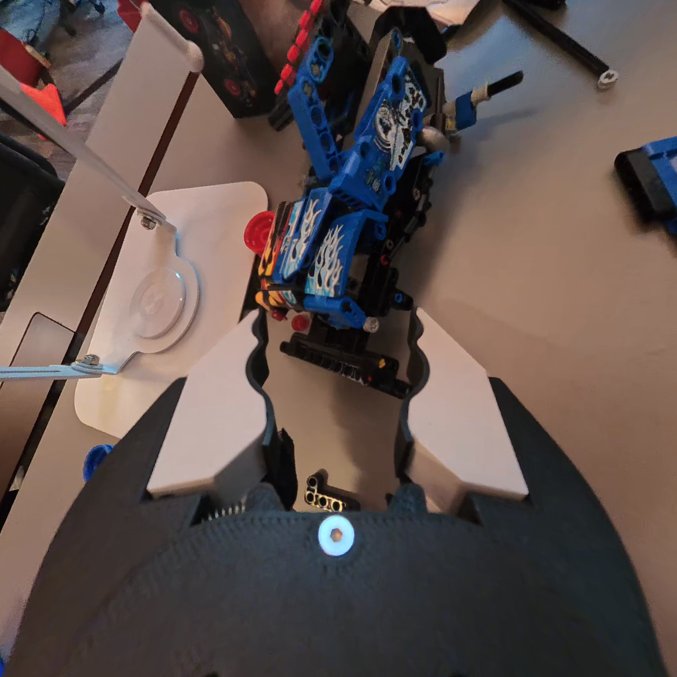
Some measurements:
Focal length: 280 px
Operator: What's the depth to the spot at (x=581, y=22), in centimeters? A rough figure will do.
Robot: 17 centimeters
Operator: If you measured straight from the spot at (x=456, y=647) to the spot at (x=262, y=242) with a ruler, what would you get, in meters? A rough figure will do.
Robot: 0.22 meters
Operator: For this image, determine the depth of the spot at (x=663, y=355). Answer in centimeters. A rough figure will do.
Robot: 12 centimeters
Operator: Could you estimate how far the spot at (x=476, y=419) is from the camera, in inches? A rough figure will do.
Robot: 3 inches
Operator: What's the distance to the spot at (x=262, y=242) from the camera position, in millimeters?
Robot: 209 millimeters
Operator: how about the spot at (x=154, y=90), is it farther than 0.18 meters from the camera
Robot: Yep
